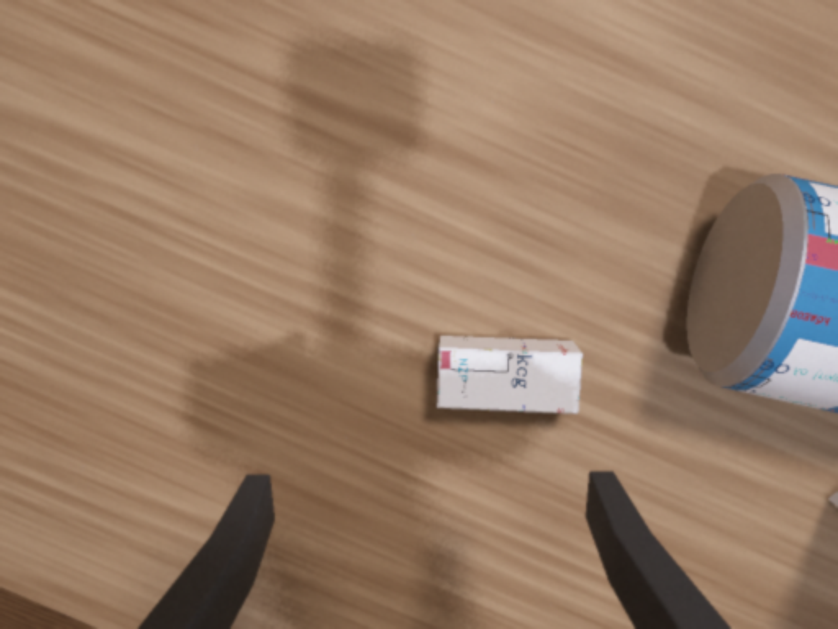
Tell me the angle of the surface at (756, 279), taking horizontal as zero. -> ~90°.
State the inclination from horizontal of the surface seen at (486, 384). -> ~0°.
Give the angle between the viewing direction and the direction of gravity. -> ~11°.
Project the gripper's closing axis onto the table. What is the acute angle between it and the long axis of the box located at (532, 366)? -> ~2°.
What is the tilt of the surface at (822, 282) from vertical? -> ~82°.
